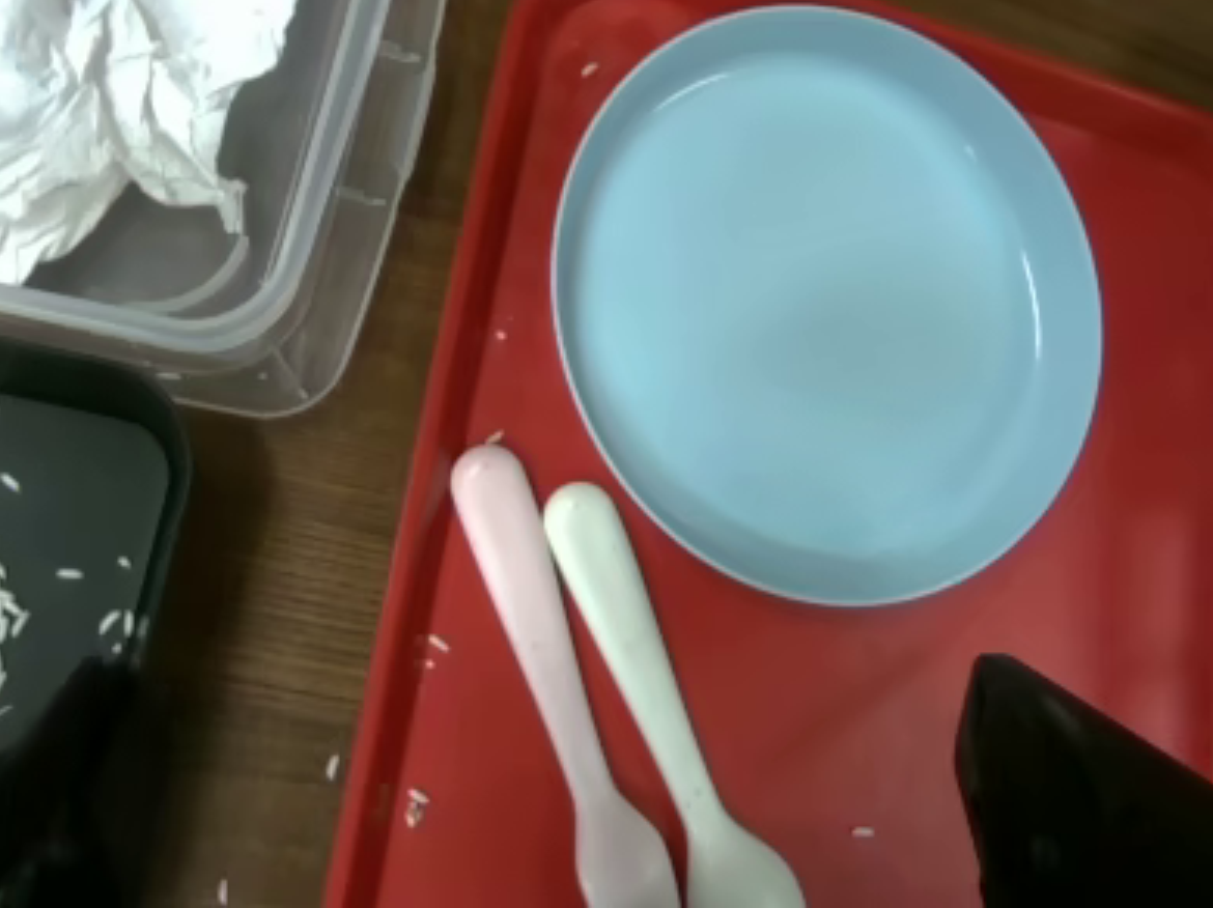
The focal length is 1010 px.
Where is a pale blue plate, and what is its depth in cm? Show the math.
Position in the image: (828, 303)
Opposite edges: (827, 10), (827, 601)
Size in pixels = 601 - 10 = 591 px
Physical size ≈ 18.5 cm
Depth = focal length × physical size / size in pixels = 1010 × 18.5 / 591 = 31.6 cm
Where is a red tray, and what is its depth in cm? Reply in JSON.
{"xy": [1139, 595], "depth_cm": 33.7}
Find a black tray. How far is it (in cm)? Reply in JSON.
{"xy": [82, 430], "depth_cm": 26.6}
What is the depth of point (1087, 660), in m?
0.328
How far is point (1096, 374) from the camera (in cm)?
32.0
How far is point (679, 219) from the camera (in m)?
0.316
